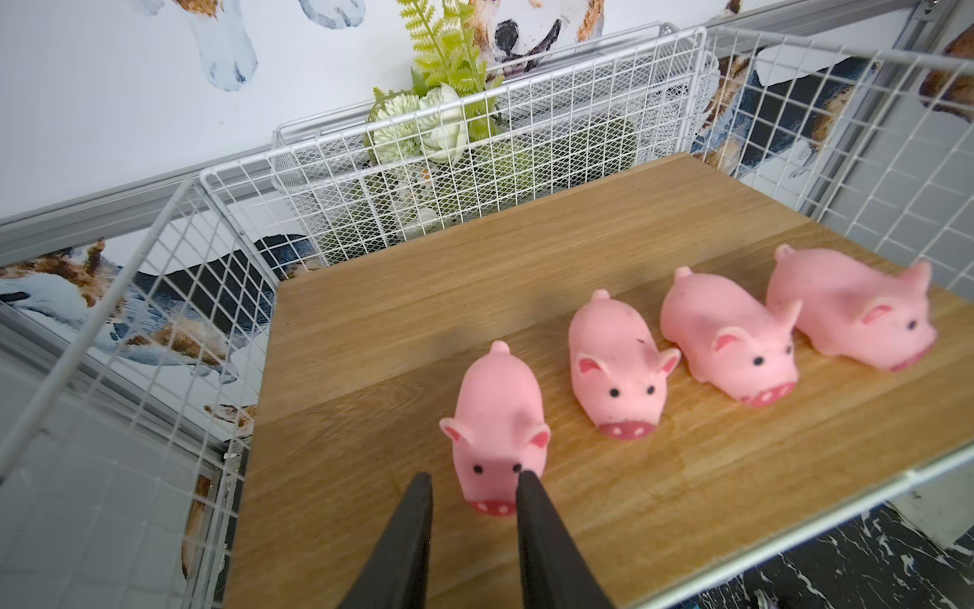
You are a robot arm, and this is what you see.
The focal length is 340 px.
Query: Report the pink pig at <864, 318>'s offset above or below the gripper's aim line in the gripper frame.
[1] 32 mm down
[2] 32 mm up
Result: [2]
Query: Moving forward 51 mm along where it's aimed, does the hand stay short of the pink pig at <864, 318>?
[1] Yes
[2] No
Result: [2]
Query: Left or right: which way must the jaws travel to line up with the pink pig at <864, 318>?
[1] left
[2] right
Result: [2]
